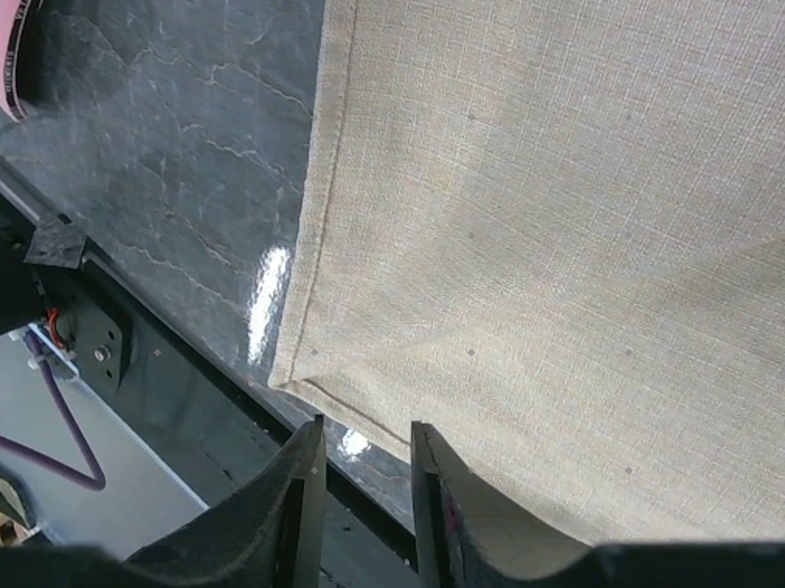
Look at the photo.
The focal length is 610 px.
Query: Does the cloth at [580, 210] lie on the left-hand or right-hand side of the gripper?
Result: Right.
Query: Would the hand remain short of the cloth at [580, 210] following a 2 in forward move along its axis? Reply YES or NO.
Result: YES.
